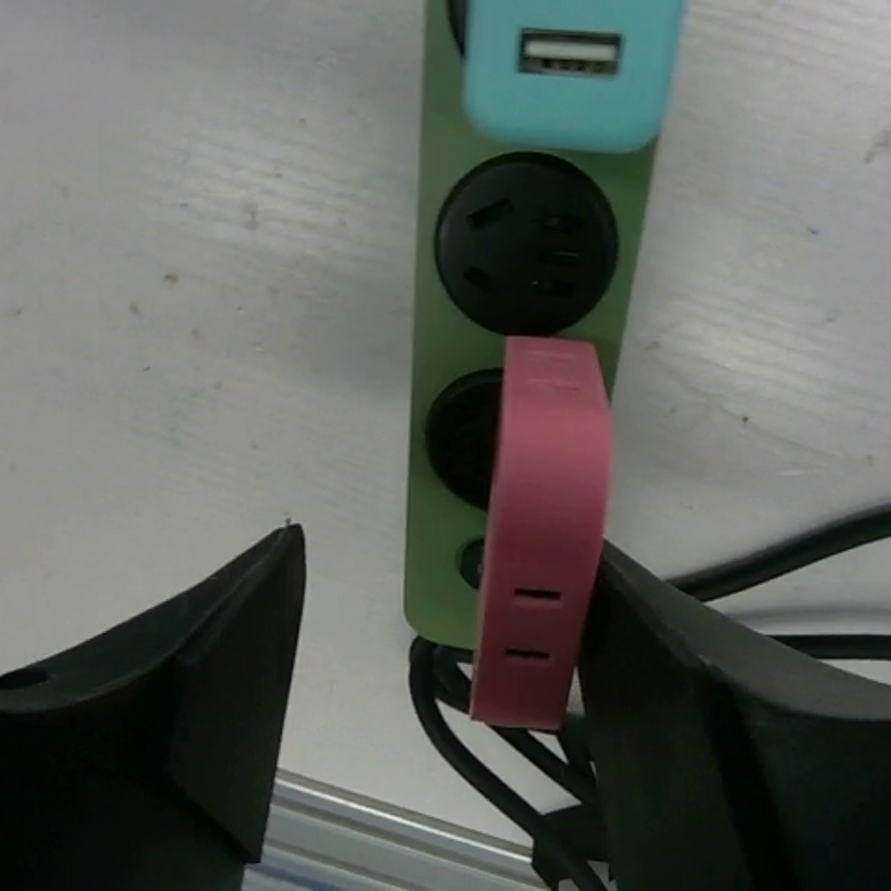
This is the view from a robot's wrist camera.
end effector to the green power strip axial (m) ... 0.039
lateral correction for the teal adapter ... right
fingertip plane to the teal adapter (m) ... 0.013
hand lateral shift for the green power strip (m; positive means left) ... -0.004
